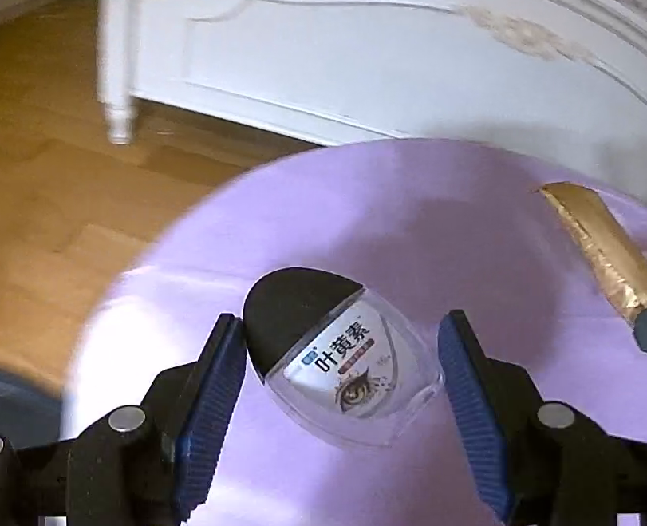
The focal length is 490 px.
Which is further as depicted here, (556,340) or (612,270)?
(556,340)

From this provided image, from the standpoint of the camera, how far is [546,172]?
0.439 meters

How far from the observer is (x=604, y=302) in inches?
12.87

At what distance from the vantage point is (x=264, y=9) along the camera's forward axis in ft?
3.277

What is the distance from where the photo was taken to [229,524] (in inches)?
6.86

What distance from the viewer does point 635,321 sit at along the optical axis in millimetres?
159

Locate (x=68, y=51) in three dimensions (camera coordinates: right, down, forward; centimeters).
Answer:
(-104.4, -81.8, 166.1)

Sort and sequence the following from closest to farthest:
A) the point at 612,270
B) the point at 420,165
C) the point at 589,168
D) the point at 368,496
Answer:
1. the point at 612,270
2. the point at 368,496
3. the point at 420,165
4. the point at 589,168

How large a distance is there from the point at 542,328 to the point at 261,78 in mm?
1002

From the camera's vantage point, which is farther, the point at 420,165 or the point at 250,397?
the point at 420,165

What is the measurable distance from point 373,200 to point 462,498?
0.704 ft

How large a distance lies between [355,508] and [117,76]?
123.9cm

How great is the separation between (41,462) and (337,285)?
0.283 feet

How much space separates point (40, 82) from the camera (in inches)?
57.29

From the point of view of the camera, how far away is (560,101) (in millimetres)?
1007

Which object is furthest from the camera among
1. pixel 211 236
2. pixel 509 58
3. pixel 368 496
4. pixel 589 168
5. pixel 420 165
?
pixel 589 168

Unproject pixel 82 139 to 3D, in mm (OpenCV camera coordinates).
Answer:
(-702, -340, 1274)

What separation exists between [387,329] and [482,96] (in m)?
1.065

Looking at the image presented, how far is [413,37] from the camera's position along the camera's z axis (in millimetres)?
986

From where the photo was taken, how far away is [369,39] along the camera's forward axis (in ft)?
3.304

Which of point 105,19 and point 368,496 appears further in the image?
point 105,19

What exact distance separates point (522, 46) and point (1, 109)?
5.039 ft

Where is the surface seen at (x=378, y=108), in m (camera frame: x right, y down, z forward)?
(0.130, -0.363, 1.123)
